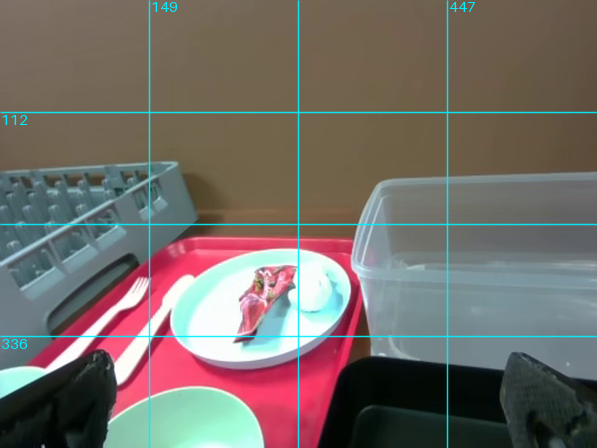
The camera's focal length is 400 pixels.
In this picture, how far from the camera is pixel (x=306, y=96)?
It's 58.4 cm away.

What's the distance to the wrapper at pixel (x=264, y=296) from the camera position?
About 43.0 cm.

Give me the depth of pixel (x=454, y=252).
Around 44.0 cm.

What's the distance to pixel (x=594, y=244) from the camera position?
Somewhere near 39.3 cm.

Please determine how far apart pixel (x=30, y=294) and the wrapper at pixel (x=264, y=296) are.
roughly 24.0 cm

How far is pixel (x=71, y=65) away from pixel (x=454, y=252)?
About 67.5 cm apart.

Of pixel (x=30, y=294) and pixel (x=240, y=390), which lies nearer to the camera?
Closer: pixel (x=240, y=390)

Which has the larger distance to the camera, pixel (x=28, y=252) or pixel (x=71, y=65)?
Pixel (x=71, y=65) is more distant.

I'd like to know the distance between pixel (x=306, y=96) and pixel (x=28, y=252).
39.6 cm or so.

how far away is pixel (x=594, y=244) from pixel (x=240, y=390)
I get 36.9 cm.

